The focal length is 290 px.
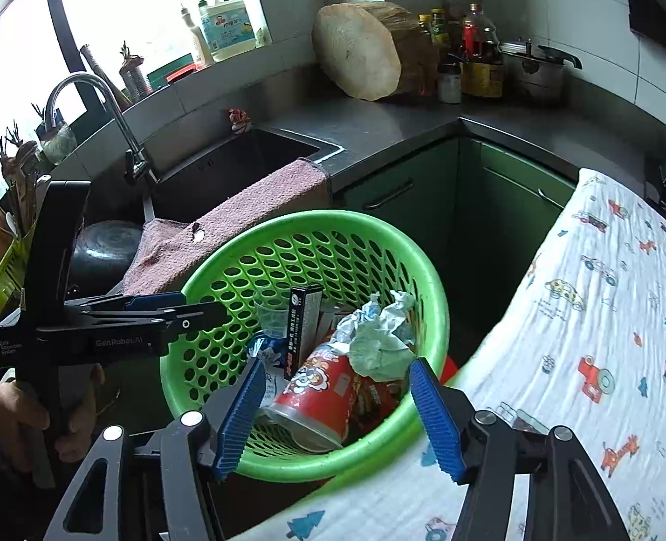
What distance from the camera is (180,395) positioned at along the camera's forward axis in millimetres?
209

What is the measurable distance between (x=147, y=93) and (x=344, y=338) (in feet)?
2.774

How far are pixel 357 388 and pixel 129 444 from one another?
9.54 inches

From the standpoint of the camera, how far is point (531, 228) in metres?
0.537

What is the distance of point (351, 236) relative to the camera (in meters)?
0.316

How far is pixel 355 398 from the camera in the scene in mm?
271

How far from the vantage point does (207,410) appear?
0.078 metres

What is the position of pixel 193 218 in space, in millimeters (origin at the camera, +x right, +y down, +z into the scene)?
(-383, -147, 715)

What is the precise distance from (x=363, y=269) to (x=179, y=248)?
27.1 centimetres

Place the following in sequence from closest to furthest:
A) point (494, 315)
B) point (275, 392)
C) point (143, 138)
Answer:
point (275, 392), point (143, 138), point (494, 315)

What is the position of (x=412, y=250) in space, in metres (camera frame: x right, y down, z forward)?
(0.072, -0.018, 0.255)

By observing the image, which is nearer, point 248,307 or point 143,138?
point 248,307

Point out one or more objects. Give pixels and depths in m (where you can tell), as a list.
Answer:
- printed white cloth (593,346)
- green perforated basket (318,225): 0.323 m
- red paper cup (323,397): 0.246 m
- wooden block (360,52): 0.566 m
- pink towel (243,215): 0.401 m
- pot (532,71)

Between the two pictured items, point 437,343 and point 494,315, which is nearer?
point 437,343

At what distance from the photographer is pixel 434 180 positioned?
1.947 ft

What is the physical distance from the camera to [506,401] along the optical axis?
16.1 centimetres

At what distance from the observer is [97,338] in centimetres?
11.2

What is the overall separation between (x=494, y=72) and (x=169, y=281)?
84.4 centimetres
